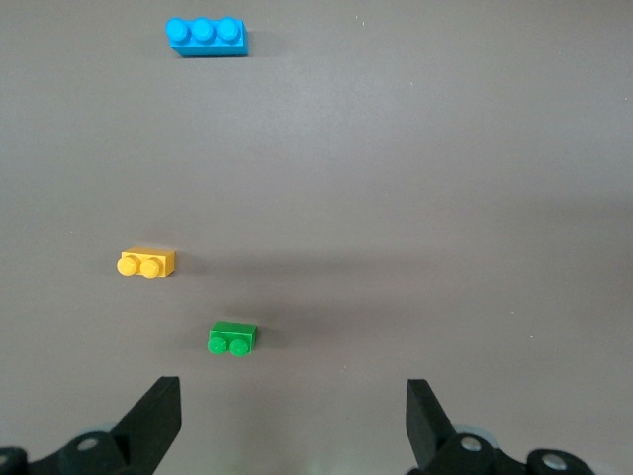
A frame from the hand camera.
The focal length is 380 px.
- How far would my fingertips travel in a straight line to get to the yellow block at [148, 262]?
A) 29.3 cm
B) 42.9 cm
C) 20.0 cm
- B
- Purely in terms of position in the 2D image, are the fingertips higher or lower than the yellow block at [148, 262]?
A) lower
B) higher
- A
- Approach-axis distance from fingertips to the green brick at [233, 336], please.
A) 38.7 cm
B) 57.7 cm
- A
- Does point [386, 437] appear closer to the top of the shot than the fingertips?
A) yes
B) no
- B
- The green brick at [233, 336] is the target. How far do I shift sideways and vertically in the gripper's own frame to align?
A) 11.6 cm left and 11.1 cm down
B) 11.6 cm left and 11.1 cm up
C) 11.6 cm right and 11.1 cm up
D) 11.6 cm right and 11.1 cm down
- A
